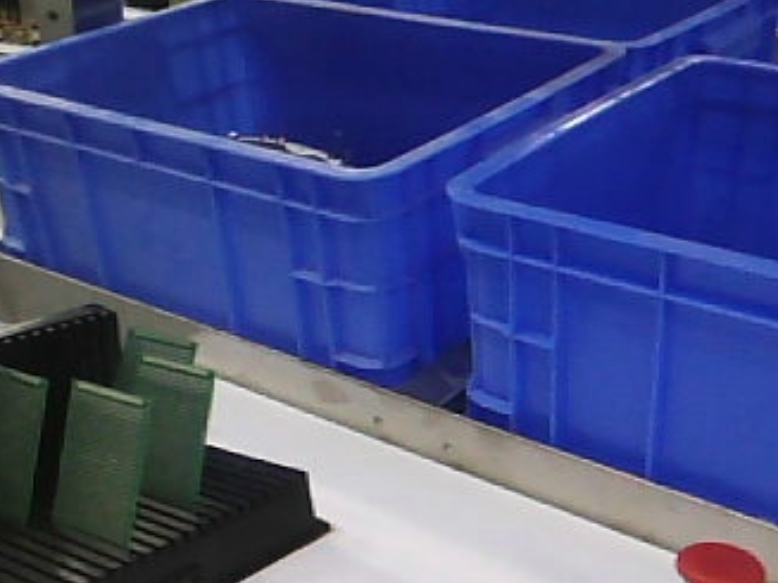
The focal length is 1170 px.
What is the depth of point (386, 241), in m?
0.723
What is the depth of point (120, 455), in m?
0.575
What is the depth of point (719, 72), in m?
0.852
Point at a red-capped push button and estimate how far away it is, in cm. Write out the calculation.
Pixel: (717, 569)
Edge pixels: (679, 571), (764, 571)
Apparent span = 764 - 679 = 85 px
Actual span ≈ 3.7 cm
Distance from the camera = focal length · actual span / apparent span = 1170 · 3.7 / 85 = 50.9 cm
